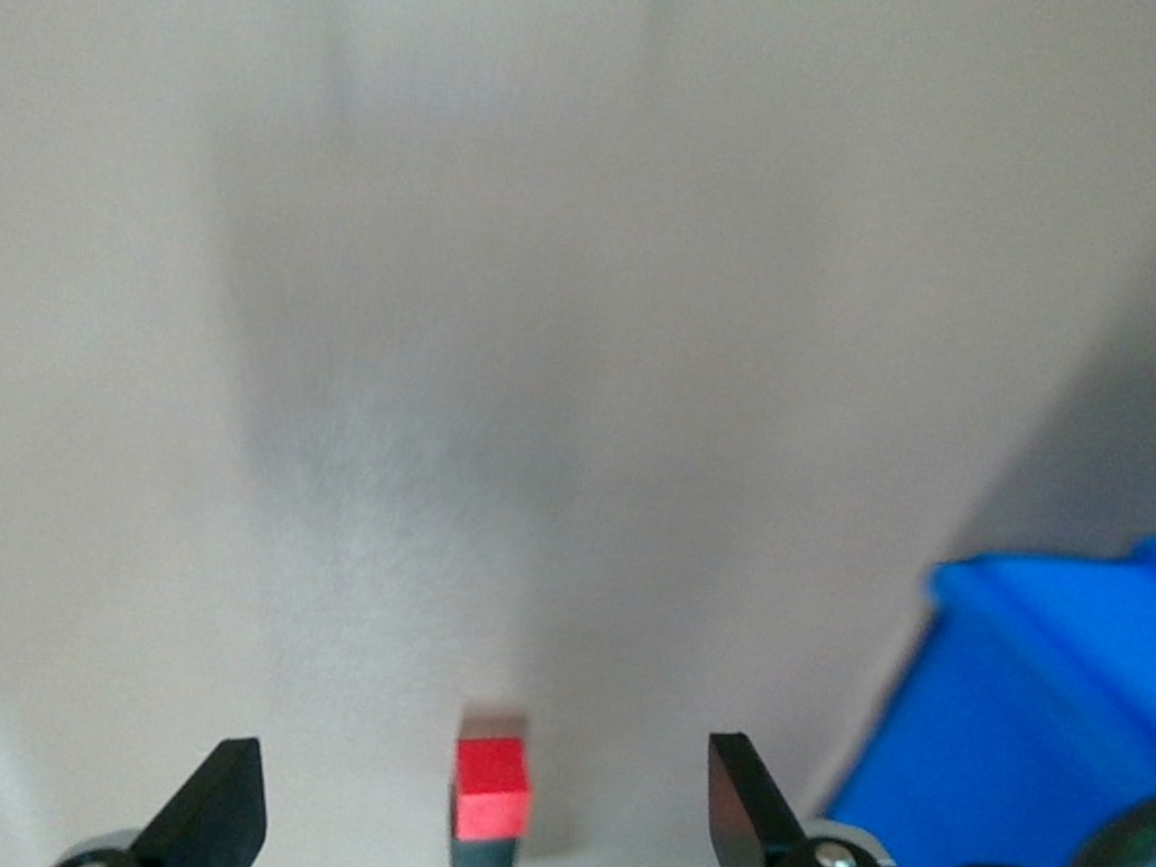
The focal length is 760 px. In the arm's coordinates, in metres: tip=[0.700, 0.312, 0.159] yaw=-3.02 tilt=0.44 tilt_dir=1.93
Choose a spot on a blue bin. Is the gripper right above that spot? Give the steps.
Blue bin: pixel (1018, 725)
Spot straight below the gripper: (460, 423)
Error right in the image: about 0.248 m
Error up in the image: about -0.146 m
Image right, in the arm's axes = (cos(yaw), sin(yaw)) = (cos(-3.02), sin(-3.02)) = (-0.993, -0.121)
Image up, in the arm's axes = (-sin(yaw), cos(yaw)) = (0.121, -0.993)
Move = error right * image right + error up * image up = 0.248 * (-0.993, -0.121) + (-0.146) * (0.121, -0.993) = (-0.264, 0.115) m
Target = tip + move = (0.700, 0.312) + (-0.264, 0.115) = (0.436, 0.427) m
Distance to move = sqrt((-0.264)^2 + 0.115^2) = 0.288 m
Lined up (within 0.02 m)? 0.288 >= 0.02, so no
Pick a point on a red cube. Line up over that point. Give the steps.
Red cube: pixel (491, 776)
Spot straight below the gripper: (460, 423)
Error right in the image: about 0.004 m
Error up in the image: about -0.184 m
Image right, in the arm's axes = (cos(yaw), sin(yaw)) = (cos(-3.02), sin(-3.02)) = (-0.993, -0.121)
Image up, in the arm's axes = (-sin(yaw), cos(yaw)) = (0.121, -0.993)
Move = error right * image right + error up * image up = 0.004 * (-0.993, -0.121) + (-0.184) * (0.121, -0.993) = (-0.026, 0.182) m
Target = tip + move = (0.700, 0.312) + (-0.026, 0.182) = (0.674, 0.494) m
Distance to move = sqrt((-0.026)^2 + 0.182^2) = 0.184 m
Lined up to begin with (within 0.02 m)? 0.184 >= 0.02, so no
